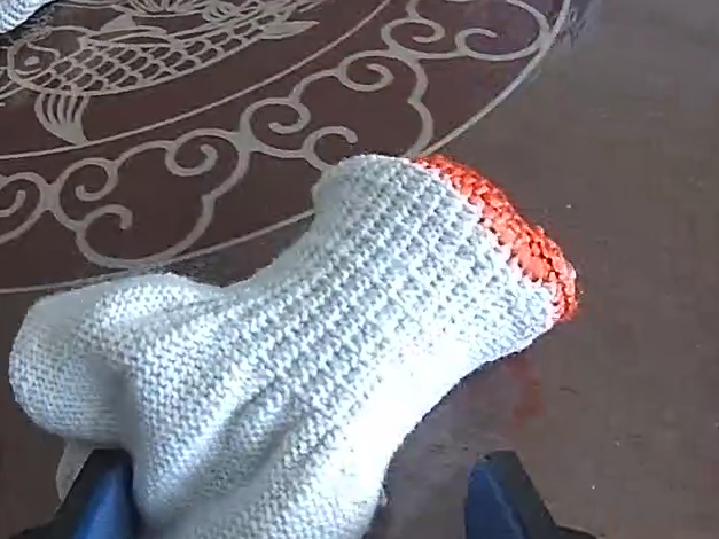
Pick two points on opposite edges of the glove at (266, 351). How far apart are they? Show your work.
Physical span ≈ 7.7 cm
Edge pixels: (136, 505), (434, 156)
Span in pixels = √((434 - 136)² + (505 - 156)²) = 459 px
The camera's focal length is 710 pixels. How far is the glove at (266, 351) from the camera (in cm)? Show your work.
Depth = focal length · physical span / span in pixels = 710 · 7.7 / 459 = 11.9 cm
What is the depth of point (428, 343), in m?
0.113
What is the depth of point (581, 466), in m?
0.125
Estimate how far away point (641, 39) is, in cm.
19.1
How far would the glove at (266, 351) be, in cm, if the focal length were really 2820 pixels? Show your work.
Depth = focal length · physical span / span in pixels = 2820 · 7.7 / 459 = 47.3 cm
